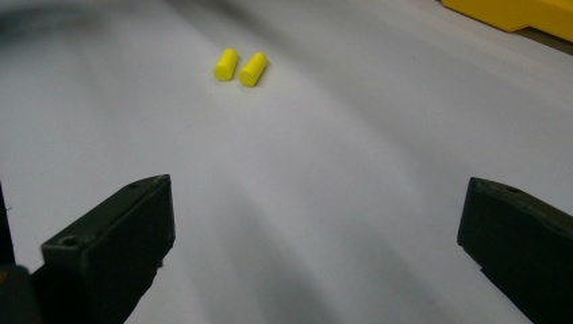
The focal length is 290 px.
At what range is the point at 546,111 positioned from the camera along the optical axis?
0.149 meters

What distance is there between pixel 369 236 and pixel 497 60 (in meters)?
0.138

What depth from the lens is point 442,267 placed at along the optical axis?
116 mm

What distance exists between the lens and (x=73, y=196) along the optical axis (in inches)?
6.43

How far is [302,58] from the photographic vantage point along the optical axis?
0.200m

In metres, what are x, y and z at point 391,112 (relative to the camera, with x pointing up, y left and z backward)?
(0.027, -0.059, -0.163)

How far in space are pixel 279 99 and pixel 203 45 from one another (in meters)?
0.090

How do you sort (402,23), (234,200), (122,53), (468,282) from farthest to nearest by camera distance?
(122,53) → (402,23) → (234,200) → (468,282)

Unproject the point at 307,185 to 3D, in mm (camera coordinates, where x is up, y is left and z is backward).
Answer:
(-12, -11, -145)

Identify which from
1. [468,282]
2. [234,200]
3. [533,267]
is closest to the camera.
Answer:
[533,267]

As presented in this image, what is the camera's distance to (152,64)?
8.77 inches

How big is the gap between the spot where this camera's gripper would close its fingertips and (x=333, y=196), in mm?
33

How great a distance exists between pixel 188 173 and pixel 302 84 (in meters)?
0.088

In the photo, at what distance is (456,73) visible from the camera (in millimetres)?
173

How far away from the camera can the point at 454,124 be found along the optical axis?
15.3 cm

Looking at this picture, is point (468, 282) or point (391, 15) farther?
point (391, 15)

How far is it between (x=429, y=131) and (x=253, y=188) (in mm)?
96

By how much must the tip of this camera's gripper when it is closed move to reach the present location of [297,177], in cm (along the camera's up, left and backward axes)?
(-0.1, 0.3, -3.6)

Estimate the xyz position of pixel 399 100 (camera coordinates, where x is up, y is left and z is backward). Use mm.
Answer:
(35, -65, -167)

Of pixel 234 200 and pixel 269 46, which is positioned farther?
pixel 269 46

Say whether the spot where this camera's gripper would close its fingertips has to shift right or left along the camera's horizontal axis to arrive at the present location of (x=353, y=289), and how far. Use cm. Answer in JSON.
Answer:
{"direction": "right", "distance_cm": 1.8}

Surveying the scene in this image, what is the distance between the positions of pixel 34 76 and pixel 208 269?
0.760 feet

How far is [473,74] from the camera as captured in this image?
0.559ft

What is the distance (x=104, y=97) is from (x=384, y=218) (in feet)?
0.665

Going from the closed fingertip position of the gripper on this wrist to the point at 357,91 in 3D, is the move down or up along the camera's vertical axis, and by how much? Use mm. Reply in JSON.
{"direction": "up", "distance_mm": 49}

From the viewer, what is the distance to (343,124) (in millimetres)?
163

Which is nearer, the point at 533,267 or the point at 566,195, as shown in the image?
the point at 533,267
